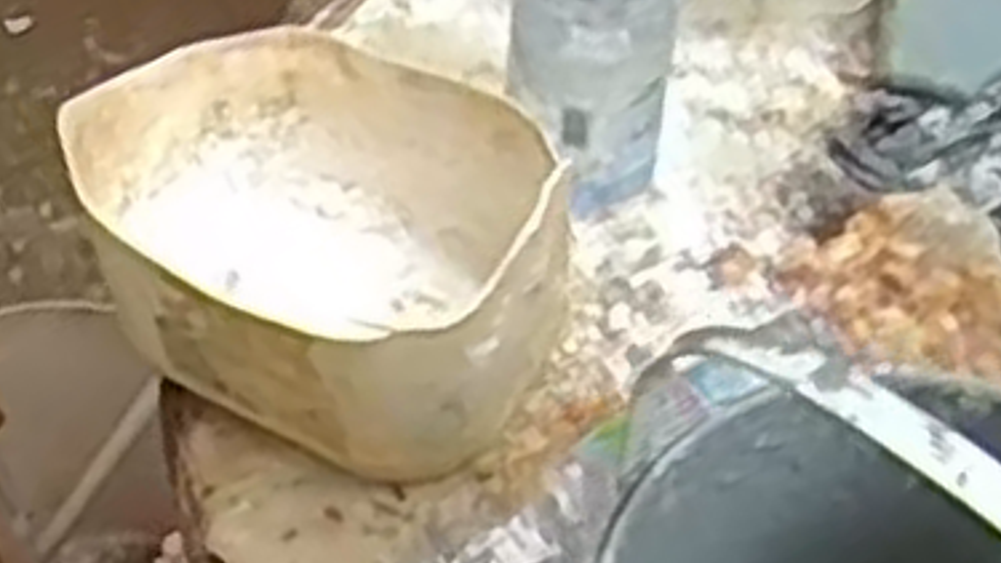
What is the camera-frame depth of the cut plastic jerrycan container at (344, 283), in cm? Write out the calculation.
Opposite edges: (65, 171), (568, 174)
Actual size parallel to the image plane ≈ 19.8 cm
Size in the image = sqrt((568 - 65)^2 + (174 - 171)^2) = 503 px
Focal length ≈ 1780 px
Distance = focal length * actual size / size in the image = 1780 * 19.8 / 503 = 70.1 cm
